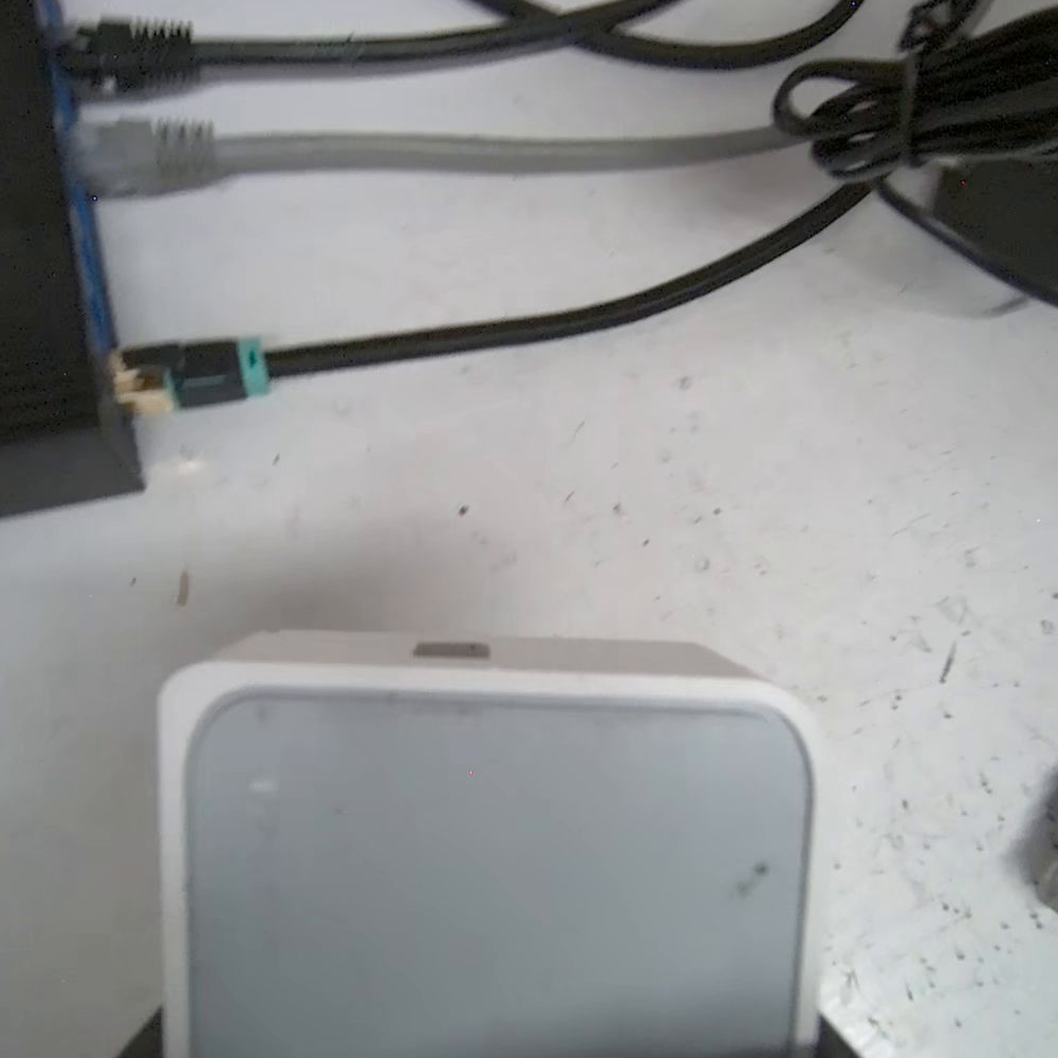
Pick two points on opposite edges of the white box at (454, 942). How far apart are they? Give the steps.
True size: about 6.7 cm
Opposite edges: (162, 942), (813, 942)
Size in the image = 813 - 162 = 651 px
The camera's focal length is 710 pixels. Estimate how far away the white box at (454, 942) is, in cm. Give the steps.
Depth = focal length * true size / size in the image = 710 * 6.7 / 651 = 7.3 cm
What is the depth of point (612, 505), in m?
0.182
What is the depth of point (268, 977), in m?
0.072
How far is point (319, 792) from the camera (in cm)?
7.1
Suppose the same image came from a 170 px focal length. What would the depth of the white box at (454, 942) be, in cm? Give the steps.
Depth = focal length * true size / size in the image = 170 * 6.7 / 651 = 1.7 cm
